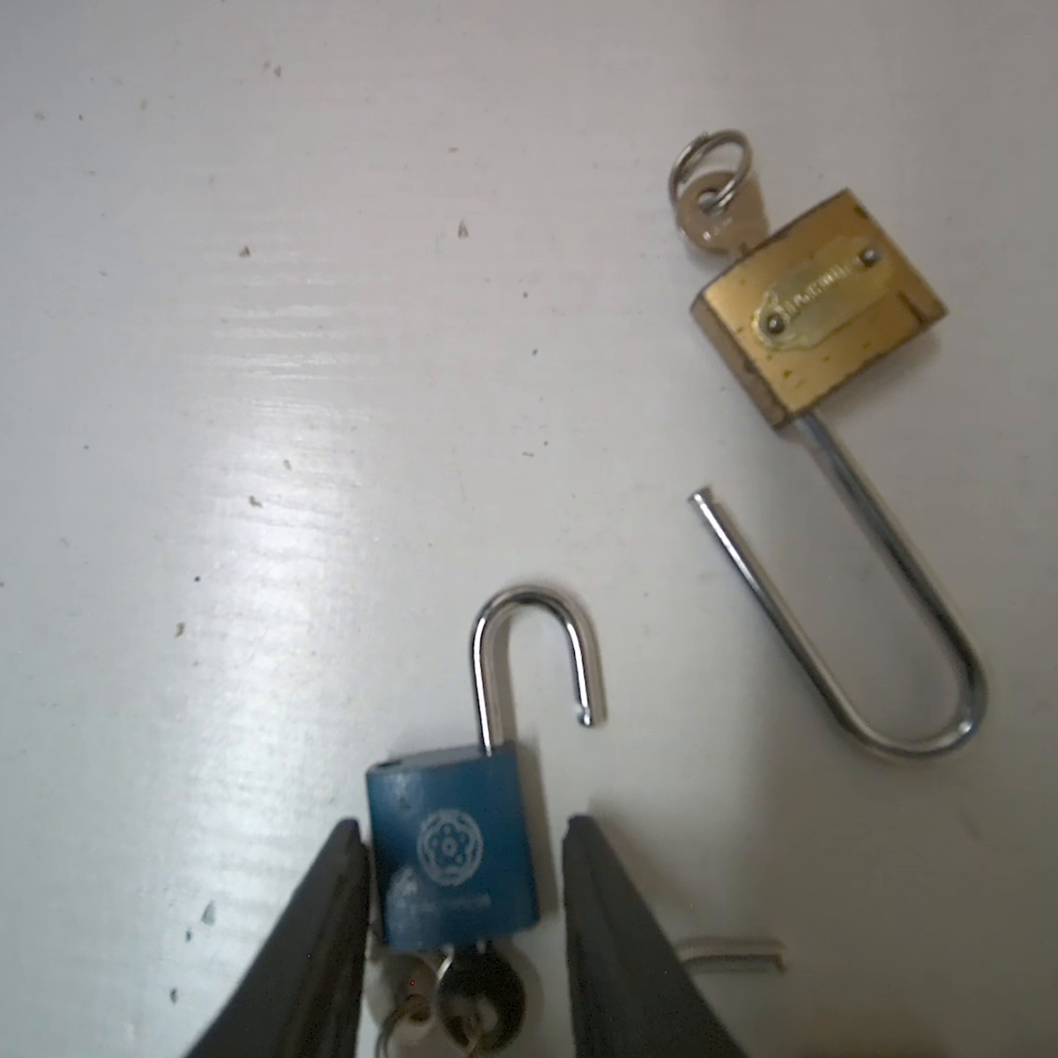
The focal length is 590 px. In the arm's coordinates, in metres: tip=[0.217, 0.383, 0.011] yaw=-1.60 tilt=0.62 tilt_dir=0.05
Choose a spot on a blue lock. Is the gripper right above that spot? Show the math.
Blue lock: pixel (456, 852)
Where the gripper would land: (460, 852)
Gap right in the picture ≈ 0.000 m
Gap up in the picture ≈ 0.001 m
Picture right, in the arm's axes = (cos(yaw), sin(yaw)) = (cos(-1.60), sin(-1.60)) = (-0.029, -1.000)
Picture up, in the arm's axes = (-sin(yaw), cos(yaw)) = (1.000, -0.029)
Move = gap right × picture right + gap up × picture up = 0.000 × (-0.029, -1.000) + 0.001 × (1.000, -0.029) = (0.001, 0.000) m
New position = tip + move = (0.217, 0.383) + (0.001, 0.000) = (0.218, 0.383) m
Distance to move = √(0.001² + 0.000²) = 0.001 m
Lined up (within 0.02 m)? 0.001 < 0.02, so yes
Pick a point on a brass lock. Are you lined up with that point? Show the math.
Brass lock: pixel (817, 306)
Where the gripper would land: (460, 852)
Gap right in the picture ≈ 0.060 m
Gap up in the picture ≈ 0.081 m
Picture right, in the arm's axes = (cos(yaw), sin(yaw)) = (cos(-1.60), sin(-1.60)) = (-0.029, -1.000)
Picture up, in the arm's axes = (-sin(yaw), cos(yaw)) = (1.000, -0.029)
Move = gap right × picture right + gap up × picture up = 0.060 × (-0.029, -1.000) + 0.081 × (1.000, -0.029) = (0.079, -0.062) m
New position = tip + move = (0.217, 0.383) + (0.079, -0.062) = (0.296, 0.321) m
Distance to move = √(0.079² + (-0.062)²) = 0.100 m
Lined up (within 0.02 m)? 0.100 ≥ 0.02, so no
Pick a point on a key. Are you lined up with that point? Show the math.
Key: pixel (711, 197)
Where the gripper would land: (460, 852)
Gap right in the picture ≈ 0.047 m
Gap up in the picture ≈ 0.104 m
Picture right, in the arm's axes = (cos(yaw), sin(yaw)) = (cos(-1.60), sin(-1.60)) = (-0.029, -1.000)
Picture up, in the arm's axes = (-sin(yaw), cos(yaw)) = (1.000, -0.029)
Move = gap right × picture right + gap up × picture up = 0.047 × (-0.029, -1.000) + 0.104 × (1.000, -0.029) = (0.103, -0.050) m
New position = tip + move = (0.217, 0.383) + (0.103, -0.050) = (0.320, 0.333) m
Distance to move = √(0.103² + (-0.050)²) = 0.114 m
Lined up (within 0.02 m)? 0.114 ≥ 0.02, so no
